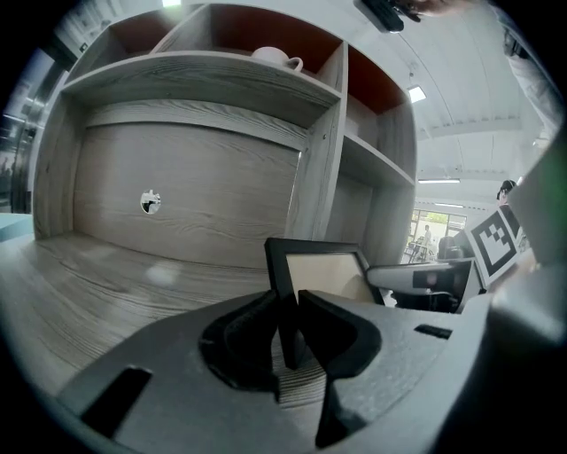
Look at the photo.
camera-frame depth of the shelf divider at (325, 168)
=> 17.8 cm
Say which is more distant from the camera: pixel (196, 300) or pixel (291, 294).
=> pixel (196, 300)
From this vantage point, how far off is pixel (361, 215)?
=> 36.7 cm
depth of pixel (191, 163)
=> 21.5 cm
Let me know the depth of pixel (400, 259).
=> 26.3 cm
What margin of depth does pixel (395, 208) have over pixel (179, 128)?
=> 10.2 cm
